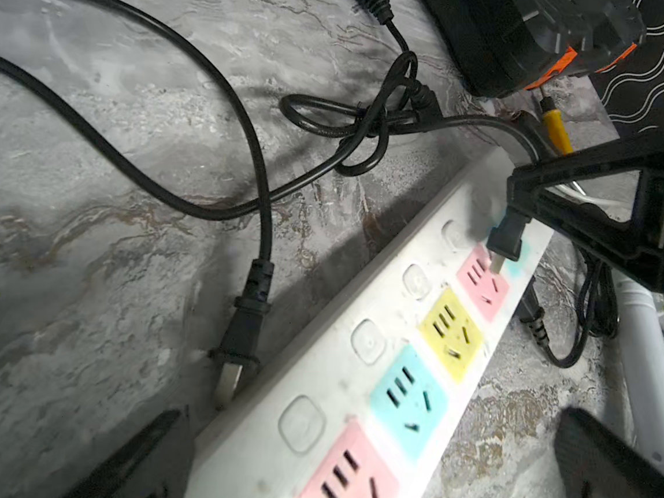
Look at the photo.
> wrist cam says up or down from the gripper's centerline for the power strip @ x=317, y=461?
Down
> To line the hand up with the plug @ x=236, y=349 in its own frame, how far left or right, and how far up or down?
5.4 cm to the left and 2.2 cm down
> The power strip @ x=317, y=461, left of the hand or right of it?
Left
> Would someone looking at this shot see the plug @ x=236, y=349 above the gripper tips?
Yes
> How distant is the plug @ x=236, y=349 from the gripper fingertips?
7.6 cm
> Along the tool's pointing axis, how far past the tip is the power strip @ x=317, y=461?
2.1 cm
